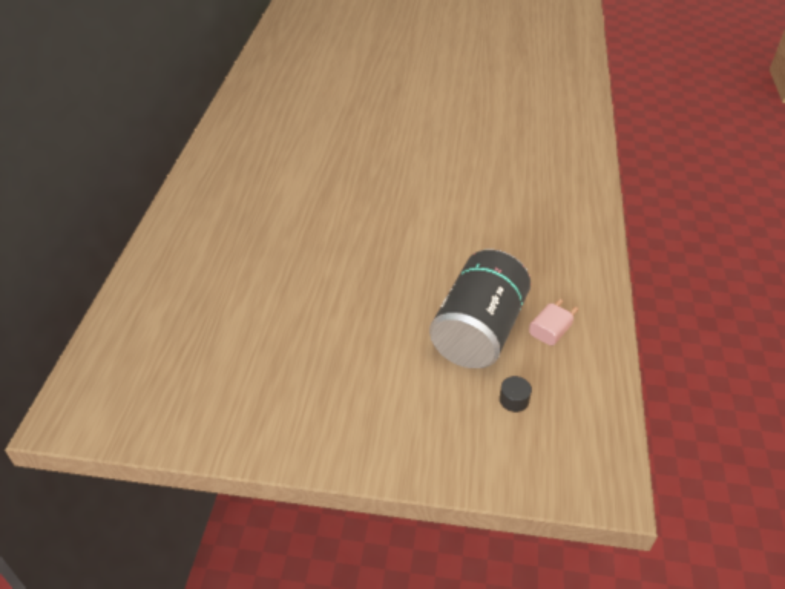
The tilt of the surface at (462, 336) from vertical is 0°.
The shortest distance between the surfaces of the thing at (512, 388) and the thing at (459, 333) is 20 millimetres.
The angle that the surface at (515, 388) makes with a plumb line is 90°.
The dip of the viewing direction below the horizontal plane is 45°.
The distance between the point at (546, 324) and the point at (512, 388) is 94 millimetres.
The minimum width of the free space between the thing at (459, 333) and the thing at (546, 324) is 16 millimetres.
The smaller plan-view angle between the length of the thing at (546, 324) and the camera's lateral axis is 51°.
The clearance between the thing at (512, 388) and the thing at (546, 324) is 68 millimetres.
